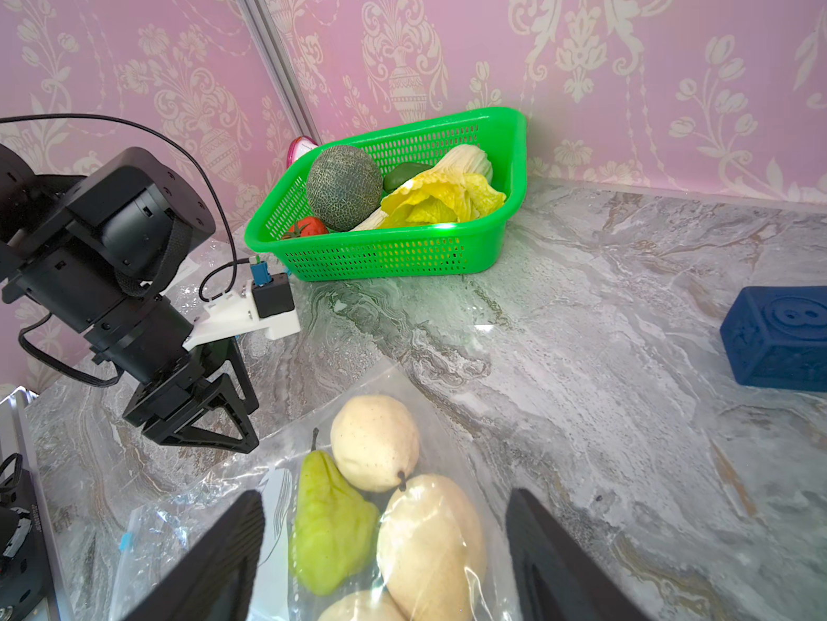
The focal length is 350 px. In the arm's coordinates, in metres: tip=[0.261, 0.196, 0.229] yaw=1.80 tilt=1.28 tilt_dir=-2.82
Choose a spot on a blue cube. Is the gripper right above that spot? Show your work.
Blue cube: at (795, 335)
Going straight down, the gripper lands at: (471, 615)
Offset right in the image: about 0.249 m
Offset up in the image: about 0.135 m
Image right, in the arm's axes = (cos(yaw), sin(yaw)) = (cos(1.80), sin(1.80)) = (-0.227, 0.974)
Image up, in the arm's axes = (-sin(yaw), cos(yaw)) = (-0.974, -0.227)
Move = offset right * image right + offset up * image up = 0.249 * (-0.227, 0.974) + 0.135 * (-0.974, -0.227) = (-0.188, 0.212) m
Target = tip + move = (0.261, 0.196) + (-0.188, 0.212) = (0.073, 0.408) m
Length of the move = sqrt((-0.188)^2 + 0.212^2) = 0.283 m
Lined up (within 0.02 m)? 0.283 >= 0.02, so no
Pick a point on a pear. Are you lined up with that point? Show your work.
Pear: at (337, 519)
Going straight down, the gripper lands at: (471, 615)
Offset right in the image: about -0.084 m
Offset up in the image: about 0.051 m
Image right, in the arm's axes = (cos(yaw), sin(yaw)) = (cos(1.80), sin(1.80)) = (-0.227, 0.974)
Image up, in the arm's axes = (-sin(yaw), cos(yaw)) = (-0.974, -0.227)
Move = offset right * image right + offset up * image up = -0.084 * (-0.227, 0.974) + 0.051 * (-0.974, -0.227) = (-0.031, -0.093) m
Target = tip + move = (0.261, 0.196) + (-0.031, -0.093) = (0.230, 0.103) m
Length of the move = sqrt((-0.031)^2 + (-0.093)^2) = 0.098 m
Lined up (within 0.02 m)? 0.098 >= 0.02, so no
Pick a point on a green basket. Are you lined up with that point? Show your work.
Green basket: at (445, 248)
Going straight down, the gripper lands at: (471, 615)
Offset right in the image: about 0.027 m (as if seen from straight overhead; perspective puts the point's pixel left of the landing spot)
Offset up in the image: about 0.309 m
Image right, in the arm's axes = (cos(yaw), sin(yaw)) = (cos(1.80), sin(1.80)) = (-0.227, 0.974)
Image up, in the arm's axes = (-sin(yaw), cos(yaw)) = (-0.974, -0.227)
Move = offset right * image right + offset up * image up = 0.027 * (-0.227, 0.974) + 0.309 * (-0.974, -0.227) = (-0.307, -0.044) m
Target = tip + move = (0.261, 0.196) + (-0.307, -0.044) = (-0.046, 0.152) m
Length of the move = sqrt((-0.307)^2 + (-0.044)^2) = 0.310 m
Lined up (within 0.02 m)? 0.310 >= 0.02, so no
